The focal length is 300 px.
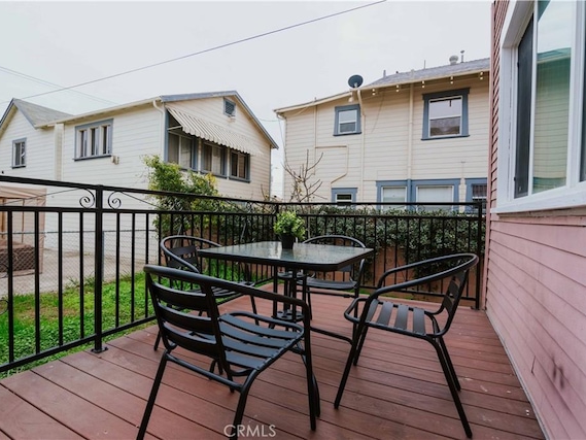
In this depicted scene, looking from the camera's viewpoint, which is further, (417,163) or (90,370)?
(417,163)

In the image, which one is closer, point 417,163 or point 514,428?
point 514,428

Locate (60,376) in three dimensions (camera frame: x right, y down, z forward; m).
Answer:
(-1.27, 0.85, 1.61)

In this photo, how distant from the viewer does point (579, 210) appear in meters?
1.08

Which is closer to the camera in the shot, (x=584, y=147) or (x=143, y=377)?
(x=584, y=147)

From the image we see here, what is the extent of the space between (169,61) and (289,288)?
30.5 ft

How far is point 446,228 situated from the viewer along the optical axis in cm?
479

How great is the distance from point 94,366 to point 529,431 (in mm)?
2228

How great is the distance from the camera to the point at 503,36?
8.17 feet

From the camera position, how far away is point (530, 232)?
168cm

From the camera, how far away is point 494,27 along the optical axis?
3017 mm

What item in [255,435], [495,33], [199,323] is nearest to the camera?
[199,323]

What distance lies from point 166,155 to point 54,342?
5.98 metres

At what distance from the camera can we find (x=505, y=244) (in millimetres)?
2327

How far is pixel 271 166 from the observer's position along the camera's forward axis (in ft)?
39.1

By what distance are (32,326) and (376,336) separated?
10.6ft

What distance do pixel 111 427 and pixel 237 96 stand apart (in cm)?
1010

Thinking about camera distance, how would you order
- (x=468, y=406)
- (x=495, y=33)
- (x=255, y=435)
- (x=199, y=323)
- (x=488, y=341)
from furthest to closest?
(x=495, y=33) > (x=488, y=341) > (x=468, y=406) > (x=255, y=435) > (x=199, y=323)

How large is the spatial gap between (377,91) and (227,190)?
520 centimetres

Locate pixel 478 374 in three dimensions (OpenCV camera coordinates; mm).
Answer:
(1085, 904, 1781)

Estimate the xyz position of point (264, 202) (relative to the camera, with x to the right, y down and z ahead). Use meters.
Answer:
(-0.35, -0.21, 3.63)

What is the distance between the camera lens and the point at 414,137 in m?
7.91

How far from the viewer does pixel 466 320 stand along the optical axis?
2701mm
